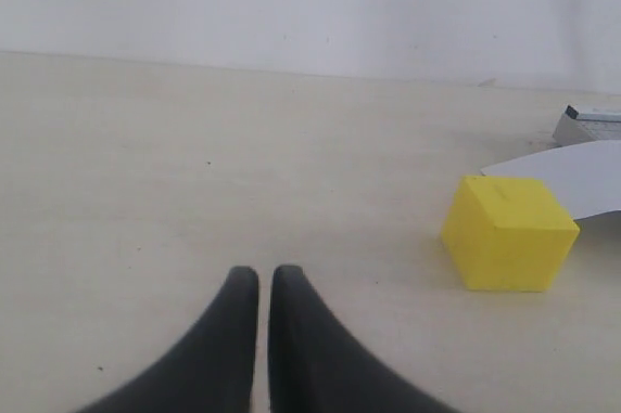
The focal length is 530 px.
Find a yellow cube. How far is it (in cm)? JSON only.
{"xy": [508, 235], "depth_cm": 35.7}
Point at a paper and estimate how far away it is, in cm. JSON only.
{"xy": [581, 173], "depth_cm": 48.7}
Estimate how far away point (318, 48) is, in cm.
68.5
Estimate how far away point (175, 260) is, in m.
0.382
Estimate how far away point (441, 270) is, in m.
0.398
